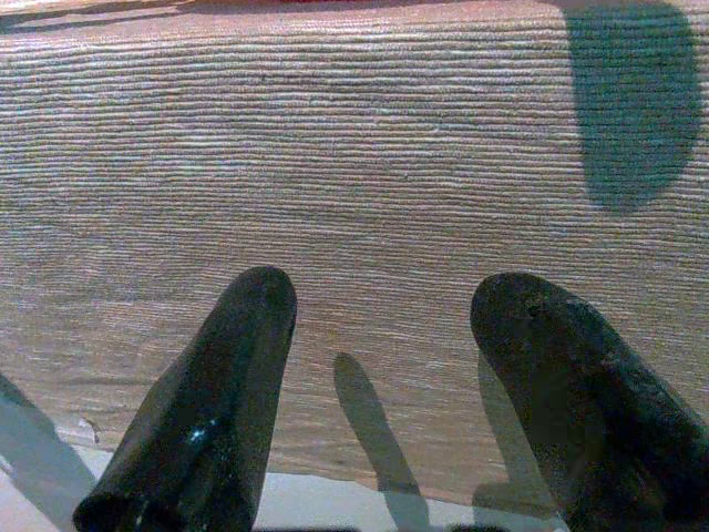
The distance from the camera to the surface at (x=275, y=78) is 10 centimeters.
In this image, the depth of the surface at (x=68, y=309) is roughly 16 centimeters.
The distance from the surface at (x=80, y=43) to the surface at (x=448, y=405) is 14 centimeters.
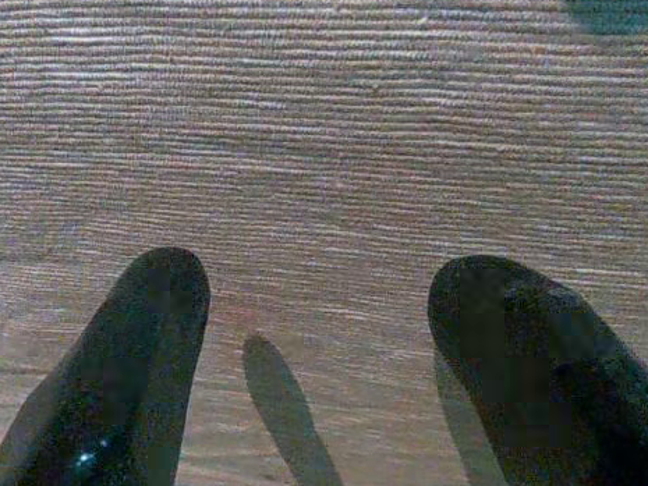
The distance from the camera to the surface at (x=4, y=6) is 9 centimeters.
In this image, the depth of the surface at (x=123, y=358) is roughly 7 centimeters.
The distance from the surface at (x=123, y=358) to the surface at (x=226, y=95) is 5 centimeters.
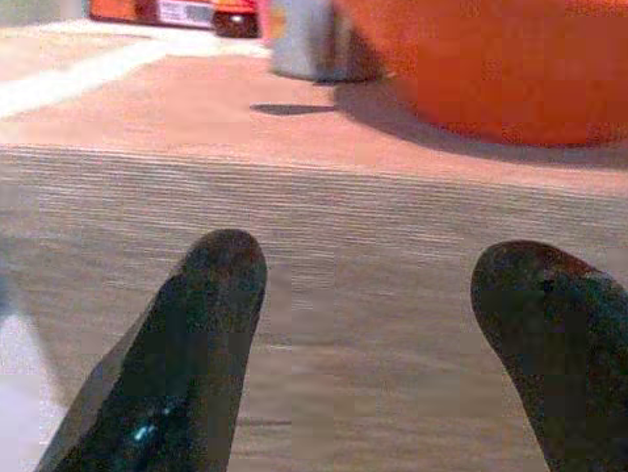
The distance from the camera to the surface at (x=16, y=266) is 21 centimeters.
In this image, the depth of the surface at (x=92, y=8) is roughly 60 centimeters.
The distance from the surface at (x=585, y=409) to the surface at (x=16, y=266) is 21 centimeters.
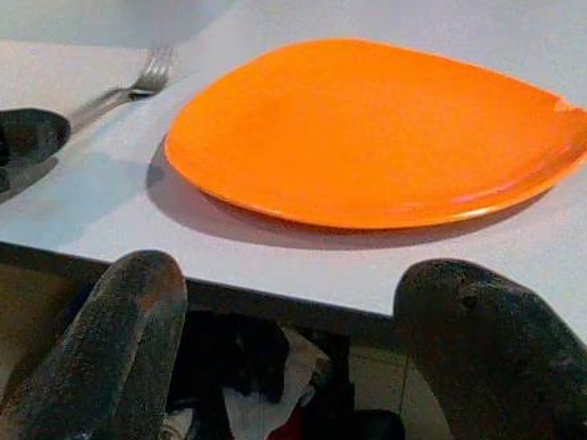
The distance from the camera to the surface at (x=126, y=295) is 7 centimeters.
In this image, the depth of the surface at (x=472, y=217) is roughly 25 centimeters.
The distance from the surface at (x=126, y=295) to the surface at (x=276, y=98) is 30 centimeters.
